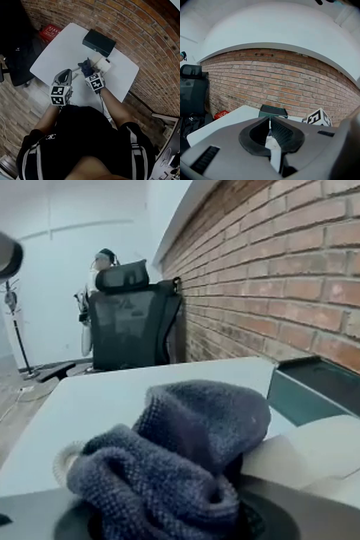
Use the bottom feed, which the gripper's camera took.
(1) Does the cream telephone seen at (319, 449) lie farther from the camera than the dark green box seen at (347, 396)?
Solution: nope
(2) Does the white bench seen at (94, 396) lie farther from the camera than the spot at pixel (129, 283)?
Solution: nope
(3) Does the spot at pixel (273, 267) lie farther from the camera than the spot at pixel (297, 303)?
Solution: yep
